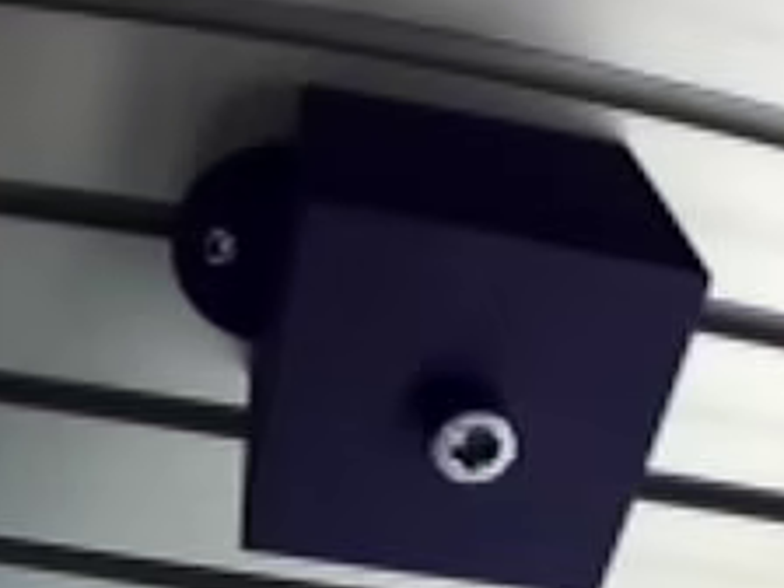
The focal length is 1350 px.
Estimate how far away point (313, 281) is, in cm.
23.2
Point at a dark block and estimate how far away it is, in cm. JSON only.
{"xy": [491, 278], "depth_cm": 23.2}
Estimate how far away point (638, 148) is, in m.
0.29
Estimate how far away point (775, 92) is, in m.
0.28
